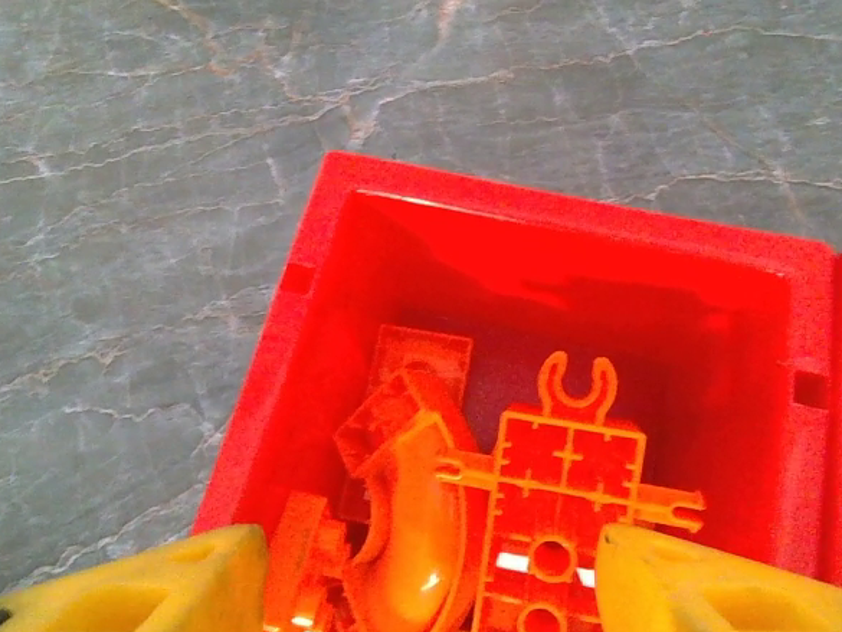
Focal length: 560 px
### Check whether the containers at pixel (569, 216) lies right of the TCP. True or false?
True

### How far must the jaws travel forward to reach the level of the containers at pixel (569, 216)?
About 6.0cm

### In the gripper's camera frame: up or down to point at the containers at pixel (569, 216)?
Up

